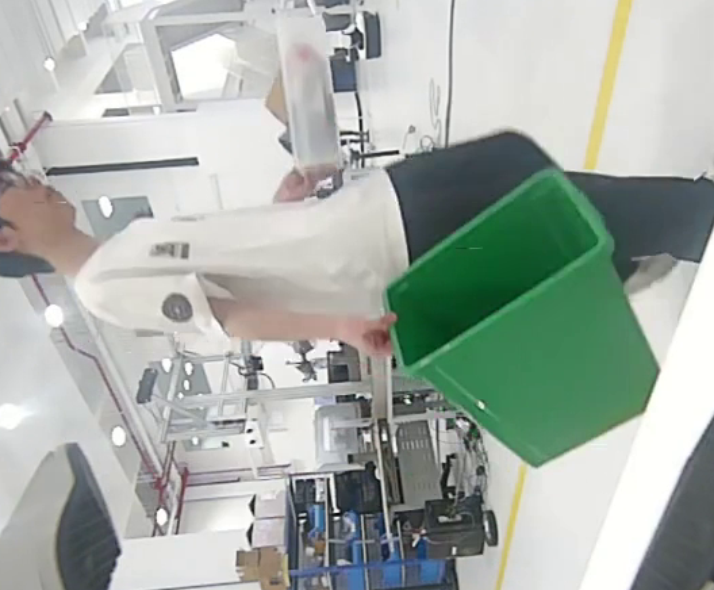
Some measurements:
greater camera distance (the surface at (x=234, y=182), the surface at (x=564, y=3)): surface at (x=234, y=182)
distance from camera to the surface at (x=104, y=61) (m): 6.71
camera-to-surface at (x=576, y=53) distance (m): 2.30
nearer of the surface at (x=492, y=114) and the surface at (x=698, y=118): surface at (x=698, y=118)
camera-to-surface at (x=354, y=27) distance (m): 6.82
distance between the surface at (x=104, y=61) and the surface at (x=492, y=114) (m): 4.86
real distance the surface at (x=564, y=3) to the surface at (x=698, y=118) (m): 1.00
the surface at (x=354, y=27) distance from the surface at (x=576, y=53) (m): 4.93
